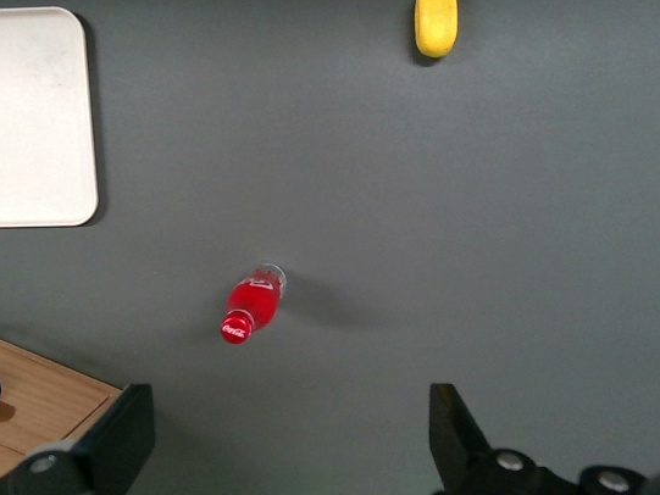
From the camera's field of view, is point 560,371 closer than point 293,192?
No

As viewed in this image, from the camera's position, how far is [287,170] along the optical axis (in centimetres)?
59.1

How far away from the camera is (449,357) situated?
631 millimetres

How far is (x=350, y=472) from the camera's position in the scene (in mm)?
653

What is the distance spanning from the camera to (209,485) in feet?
2.141

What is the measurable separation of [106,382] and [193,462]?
0.162 meters

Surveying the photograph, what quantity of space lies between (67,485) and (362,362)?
0.554m

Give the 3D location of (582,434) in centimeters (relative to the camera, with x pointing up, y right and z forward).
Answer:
(-25.4, 34.2, 65.1)

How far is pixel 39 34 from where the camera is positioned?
56.1cm

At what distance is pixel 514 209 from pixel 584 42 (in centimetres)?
22.0

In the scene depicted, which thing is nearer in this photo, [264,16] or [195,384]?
[264,16]

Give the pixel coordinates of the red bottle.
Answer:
(251, 306)

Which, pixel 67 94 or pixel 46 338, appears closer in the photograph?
pixel 67 94

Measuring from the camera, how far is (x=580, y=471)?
66.0cm

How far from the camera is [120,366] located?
625 millimetres

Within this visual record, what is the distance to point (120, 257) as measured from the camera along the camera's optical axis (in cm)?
60.4

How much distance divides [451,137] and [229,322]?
354 mm

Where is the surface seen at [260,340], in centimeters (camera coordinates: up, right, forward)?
(-12.3, -9.2, 62.4)
